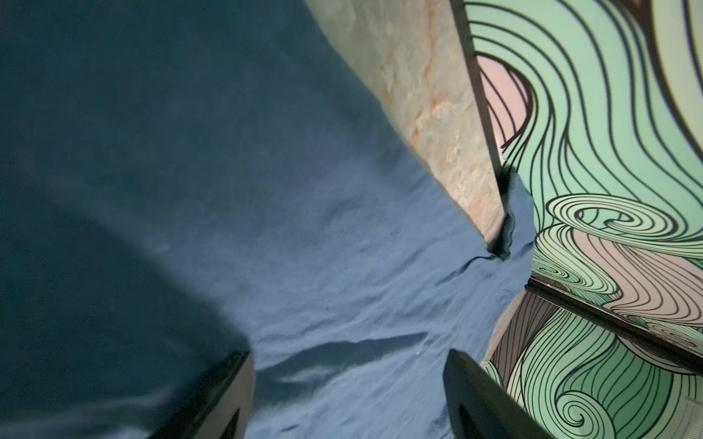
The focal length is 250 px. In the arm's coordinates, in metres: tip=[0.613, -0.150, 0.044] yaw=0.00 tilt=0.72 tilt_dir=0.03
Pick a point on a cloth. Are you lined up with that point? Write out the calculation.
Cloth: at (223, 212)
Spot straight below the gripper: (309, 320)
Offset right in the picture ≈ -0.026 m
Offset up in the picture ≈ 0.058 m
Picture right, in the arm's axes = (cos(yaw), sin(yaw)) = (cos(0.00), sin(0.00)) = (1.000, 0.000)
Picture up, in the arm's axes = (-sin(yaw), cos(yaw)) = (0.000, 1.000)
Move = offset right · picture right + offset up · picture up = -0.026 · (1.000, 0.000) + 0.058 · (0.000, 1.000) = (-0.026, 0.058) m
New position = tip + move = (0.613, -0.150) + (-0.026, 0.058) = (0.587, -0.092) m
Length of the move = √((-0.026)² + 0.058²) = 0.064 m
Lined up (within 0.02 m)? 0.064 ≥ 0.02, so no
